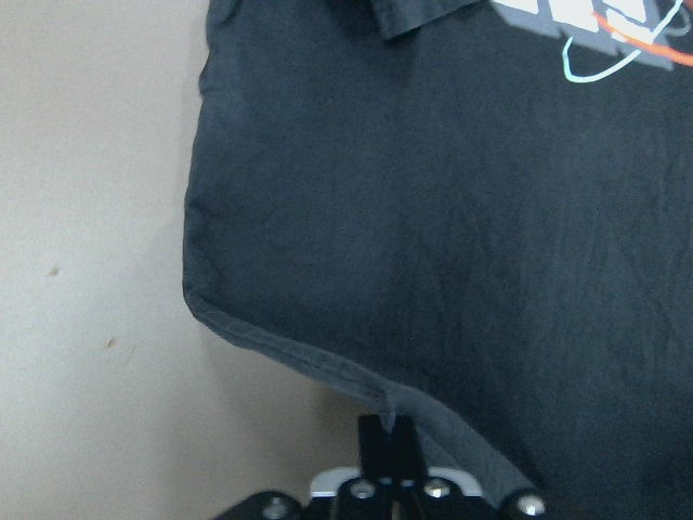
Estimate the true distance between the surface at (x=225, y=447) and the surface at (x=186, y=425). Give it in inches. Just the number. 0.8
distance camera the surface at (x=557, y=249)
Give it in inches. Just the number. 11.1
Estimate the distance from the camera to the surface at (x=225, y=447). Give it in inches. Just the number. 9.4
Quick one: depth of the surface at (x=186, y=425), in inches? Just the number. 9.3
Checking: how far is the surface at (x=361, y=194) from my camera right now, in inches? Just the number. 10.5
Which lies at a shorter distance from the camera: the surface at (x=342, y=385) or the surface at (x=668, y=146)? surface at (x=342, y=385)
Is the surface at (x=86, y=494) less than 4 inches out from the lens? no
